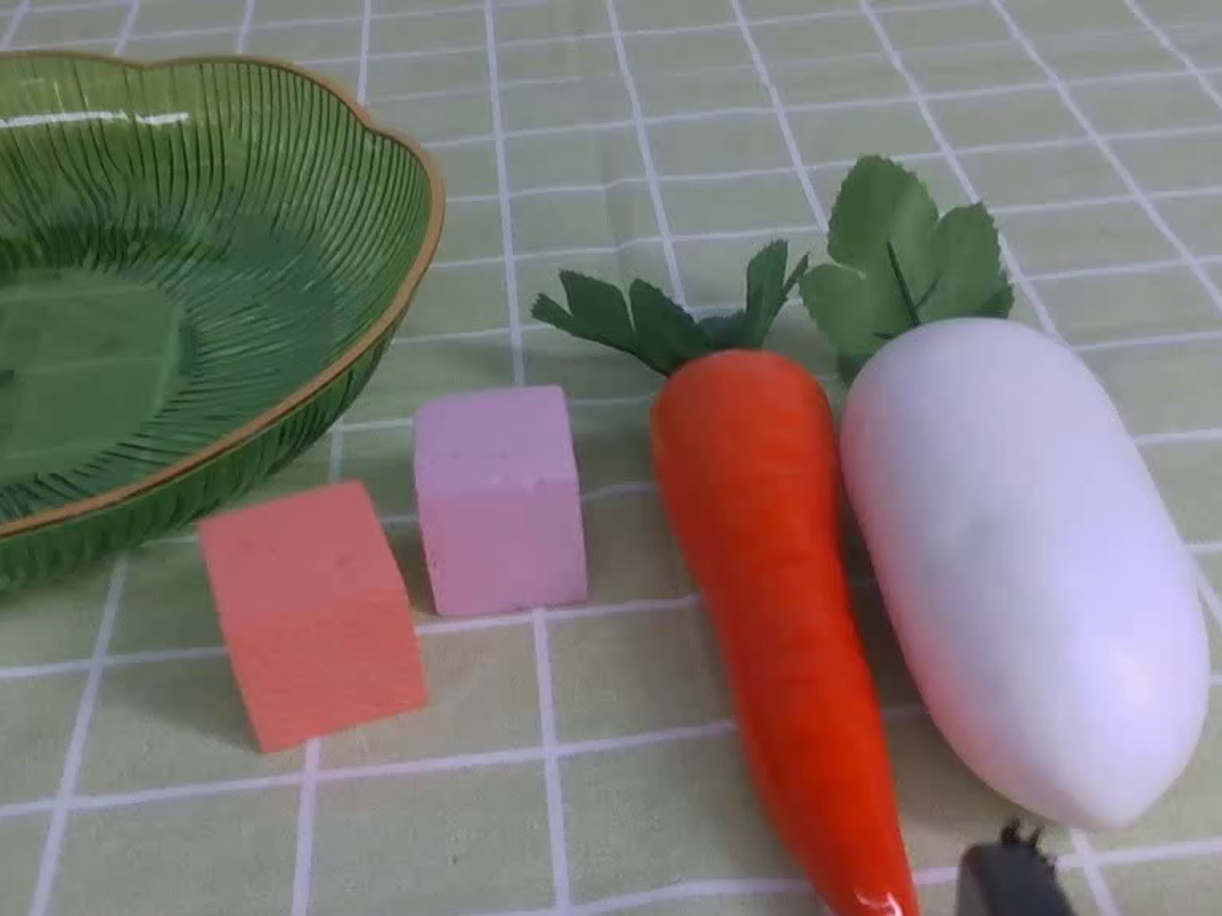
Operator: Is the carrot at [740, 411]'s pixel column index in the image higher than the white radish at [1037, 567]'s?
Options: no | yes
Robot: no
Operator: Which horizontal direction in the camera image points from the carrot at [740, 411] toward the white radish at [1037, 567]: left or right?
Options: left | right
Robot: right
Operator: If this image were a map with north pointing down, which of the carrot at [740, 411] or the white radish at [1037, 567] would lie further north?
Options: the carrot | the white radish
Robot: the white radish
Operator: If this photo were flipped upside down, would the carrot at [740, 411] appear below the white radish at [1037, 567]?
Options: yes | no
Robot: yes
